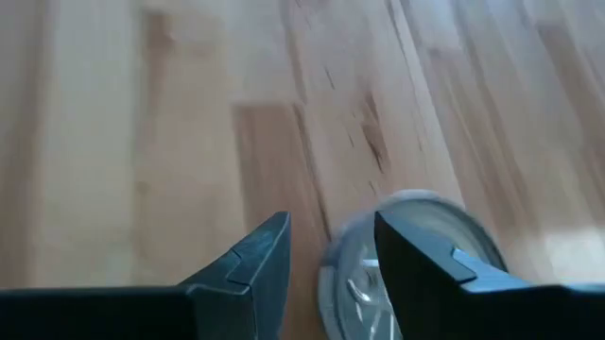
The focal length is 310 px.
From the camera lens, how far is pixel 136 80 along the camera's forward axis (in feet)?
0.525

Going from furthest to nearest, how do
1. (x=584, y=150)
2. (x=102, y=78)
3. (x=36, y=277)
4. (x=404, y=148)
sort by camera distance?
(x=584, y=150) → (x=404, y=148) → (x=102, y=78) → (x=36, y=277)

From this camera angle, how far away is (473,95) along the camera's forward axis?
219 millimetres

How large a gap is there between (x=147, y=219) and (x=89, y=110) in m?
0.062

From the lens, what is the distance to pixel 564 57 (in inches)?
10.28

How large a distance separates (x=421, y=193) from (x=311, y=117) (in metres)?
0.079

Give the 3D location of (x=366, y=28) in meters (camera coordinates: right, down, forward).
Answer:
(0.040, -0.099, 0.213)

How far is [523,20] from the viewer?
0.263 m

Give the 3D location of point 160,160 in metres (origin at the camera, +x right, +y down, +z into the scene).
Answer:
(-0.073, -0.005, 0.150)

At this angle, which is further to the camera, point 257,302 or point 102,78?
point 102,78

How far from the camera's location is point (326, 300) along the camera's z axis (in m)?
0.149

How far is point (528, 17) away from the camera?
26.6cm

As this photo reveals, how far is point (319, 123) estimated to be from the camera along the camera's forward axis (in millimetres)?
180

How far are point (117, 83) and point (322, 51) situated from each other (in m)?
0.119

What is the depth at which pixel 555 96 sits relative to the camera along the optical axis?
241 millimetres

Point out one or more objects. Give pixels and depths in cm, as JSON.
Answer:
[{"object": "silver-topped tin", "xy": [357, 267], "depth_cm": 15.6}]

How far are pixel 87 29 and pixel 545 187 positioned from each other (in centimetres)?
29.7

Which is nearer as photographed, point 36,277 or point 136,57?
point 36,277
